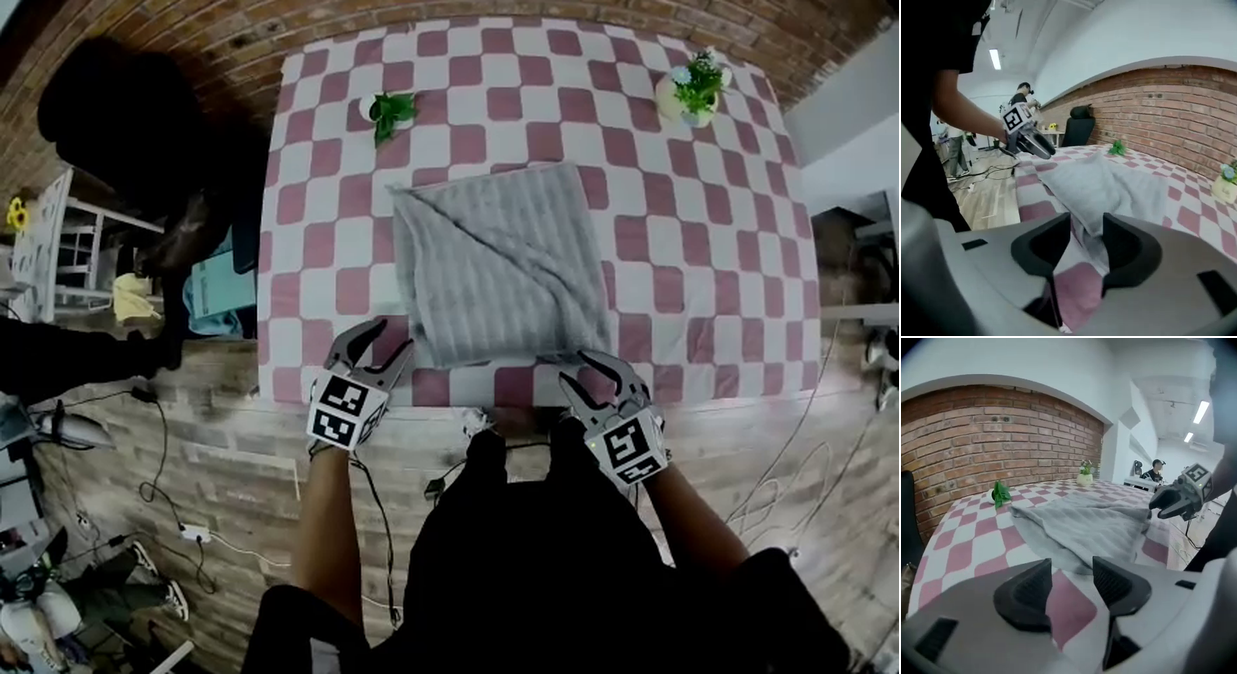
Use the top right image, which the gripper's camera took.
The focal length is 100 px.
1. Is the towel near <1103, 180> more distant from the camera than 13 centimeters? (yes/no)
Yes.
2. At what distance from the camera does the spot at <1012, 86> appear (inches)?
Estimated at 122.4 inches.
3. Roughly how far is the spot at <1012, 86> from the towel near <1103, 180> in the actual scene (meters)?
It's about 4.954 meters.
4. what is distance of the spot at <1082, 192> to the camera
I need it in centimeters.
Estimated at 23.3 centimeters.
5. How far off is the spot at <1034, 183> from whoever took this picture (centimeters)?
27.1 centimeters.
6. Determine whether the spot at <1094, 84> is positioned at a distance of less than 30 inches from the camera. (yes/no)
No.
